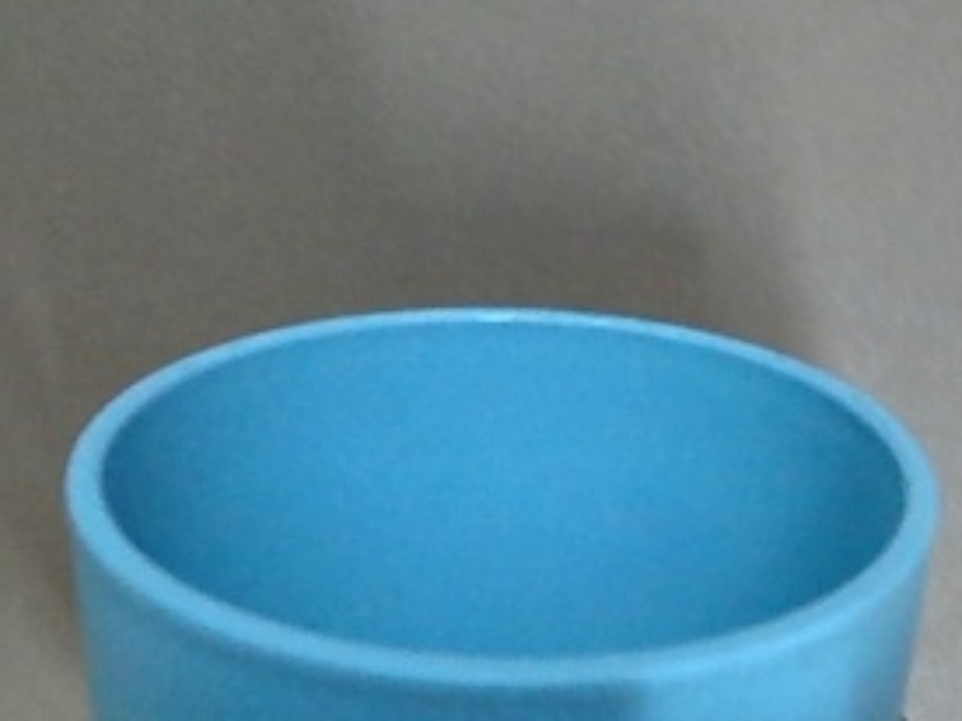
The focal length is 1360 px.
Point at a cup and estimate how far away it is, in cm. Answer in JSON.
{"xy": [498, 621], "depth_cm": 16.1}
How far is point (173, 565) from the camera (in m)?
0.134
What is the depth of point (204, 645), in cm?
10.1
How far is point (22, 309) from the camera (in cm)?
17.2
